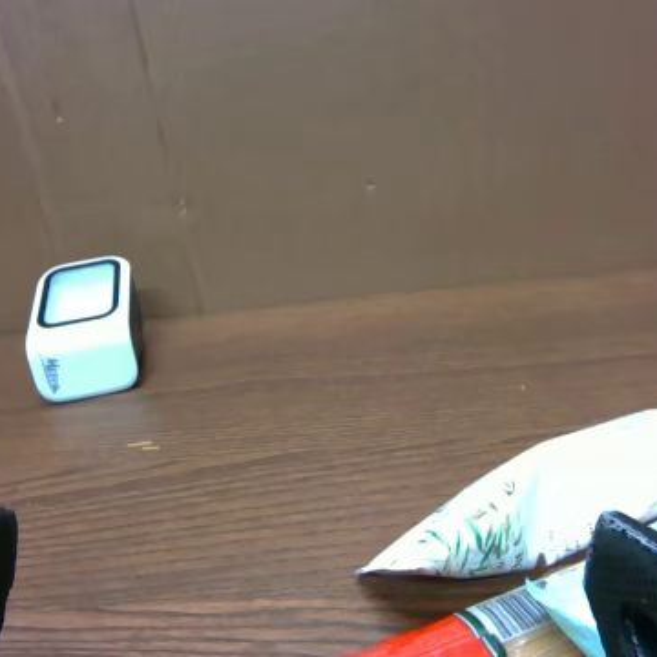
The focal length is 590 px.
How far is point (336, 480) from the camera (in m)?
0.38
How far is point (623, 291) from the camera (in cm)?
55.1
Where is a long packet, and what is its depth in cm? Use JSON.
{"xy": [634, 466], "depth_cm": 29.4}
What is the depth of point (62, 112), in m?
0.57
